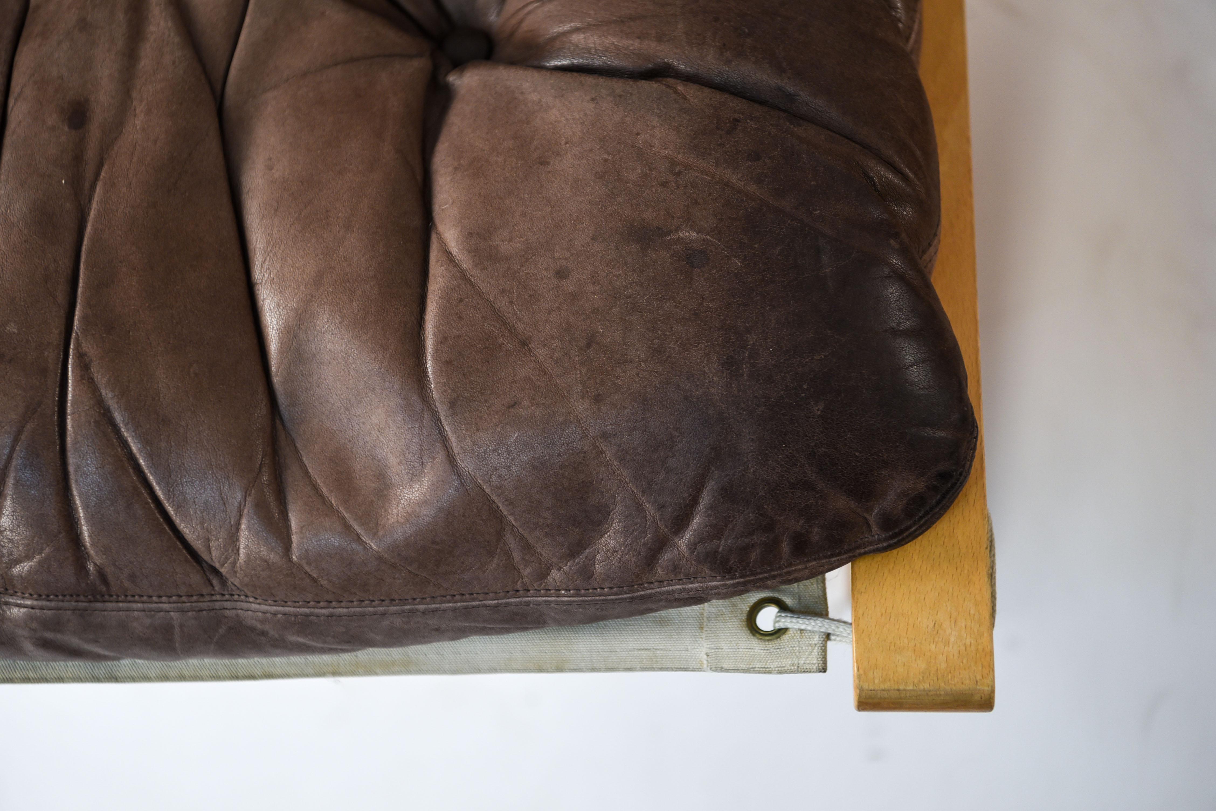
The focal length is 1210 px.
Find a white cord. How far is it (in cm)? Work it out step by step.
Pixel: (815, 625)
Endpoints: (773, 617), (851, 632)
Apparent span = sqrt((851 - 773)^2 + (632 - 617)^2) = 79 px
Real span ≈ 2.9 cm
Depth = focal length * real span / apparent span = 1210 * 2.9 / 79 = 44.4 cm
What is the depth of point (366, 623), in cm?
38.9
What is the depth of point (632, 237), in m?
0.363
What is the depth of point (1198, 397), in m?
0.596
